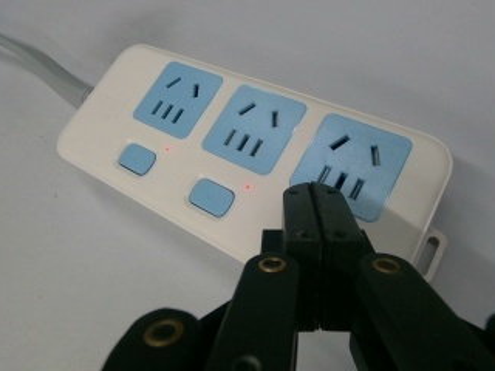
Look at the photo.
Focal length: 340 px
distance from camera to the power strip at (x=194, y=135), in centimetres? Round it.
14
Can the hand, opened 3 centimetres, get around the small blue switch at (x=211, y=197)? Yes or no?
yes
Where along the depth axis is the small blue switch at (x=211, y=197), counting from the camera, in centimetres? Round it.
13
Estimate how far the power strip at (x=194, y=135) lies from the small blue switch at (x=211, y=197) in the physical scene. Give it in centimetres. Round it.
3
